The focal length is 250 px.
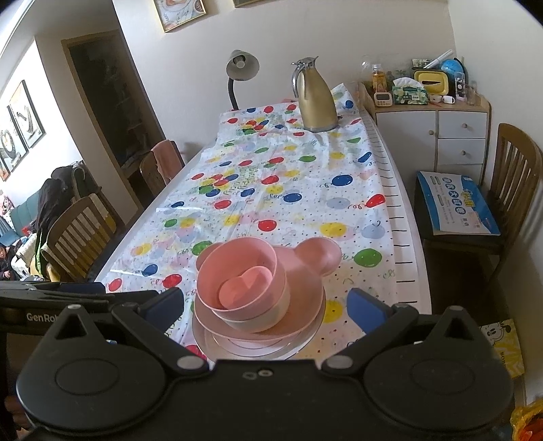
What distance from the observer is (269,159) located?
2.646 ft

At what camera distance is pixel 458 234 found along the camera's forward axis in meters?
0.69

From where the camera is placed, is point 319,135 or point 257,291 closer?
point 257,291

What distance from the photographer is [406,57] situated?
3.006 feet

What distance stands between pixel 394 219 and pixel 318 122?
58.2 centimetres

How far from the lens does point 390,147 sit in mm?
981

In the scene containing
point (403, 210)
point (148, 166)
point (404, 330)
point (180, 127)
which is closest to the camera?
point (404, 330)

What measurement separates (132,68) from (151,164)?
79.14 inches

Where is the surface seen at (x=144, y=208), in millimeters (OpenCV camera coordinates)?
(-1361, -246, 2589)

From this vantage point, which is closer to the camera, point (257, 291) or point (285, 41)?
point (257, 291)

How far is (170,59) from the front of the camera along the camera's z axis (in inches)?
46.19

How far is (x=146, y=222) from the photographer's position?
28.94 inches

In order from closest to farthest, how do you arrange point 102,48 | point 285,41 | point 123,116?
point 285,41 < point 102,48 < point 123,116

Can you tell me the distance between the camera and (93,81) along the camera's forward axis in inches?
90.72

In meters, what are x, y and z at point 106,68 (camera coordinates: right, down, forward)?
(-2.121, -2.155, 2.323)

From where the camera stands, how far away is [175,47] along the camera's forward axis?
1.12m

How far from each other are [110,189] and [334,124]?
218.6 cm

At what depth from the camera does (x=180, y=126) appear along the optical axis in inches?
58.40

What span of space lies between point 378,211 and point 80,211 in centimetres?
156.6

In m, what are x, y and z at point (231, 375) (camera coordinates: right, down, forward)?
(-0.008, 0.034, 0.053)

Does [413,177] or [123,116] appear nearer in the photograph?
[413,177]

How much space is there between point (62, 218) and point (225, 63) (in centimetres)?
127.6

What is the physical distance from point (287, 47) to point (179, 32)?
63.4 centimetres
